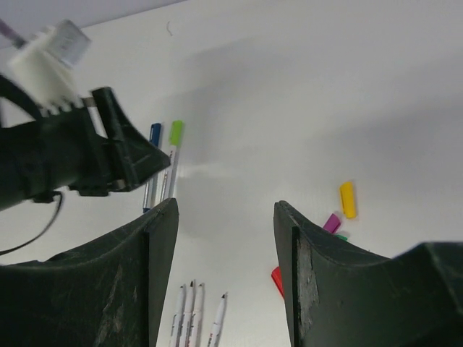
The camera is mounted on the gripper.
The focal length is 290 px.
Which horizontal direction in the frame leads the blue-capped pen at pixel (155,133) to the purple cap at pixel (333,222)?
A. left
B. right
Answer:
B
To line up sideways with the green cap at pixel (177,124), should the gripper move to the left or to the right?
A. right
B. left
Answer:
B
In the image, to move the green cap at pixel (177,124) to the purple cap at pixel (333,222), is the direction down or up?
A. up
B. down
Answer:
B
